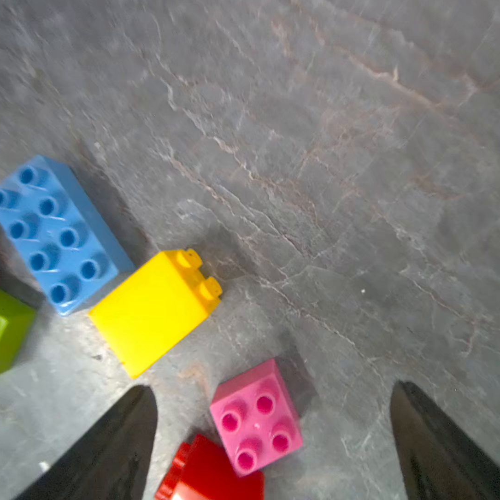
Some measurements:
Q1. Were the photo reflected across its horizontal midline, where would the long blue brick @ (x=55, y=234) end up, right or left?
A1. Left.

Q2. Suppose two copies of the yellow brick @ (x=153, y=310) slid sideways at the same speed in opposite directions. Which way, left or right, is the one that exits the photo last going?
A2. Right.

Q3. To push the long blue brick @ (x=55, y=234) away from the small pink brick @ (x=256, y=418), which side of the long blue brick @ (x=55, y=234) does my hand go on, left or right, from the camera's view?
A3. Right.

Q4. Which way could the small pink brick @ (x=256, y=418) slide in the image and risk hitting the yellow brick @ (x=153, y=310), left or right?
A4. Left.

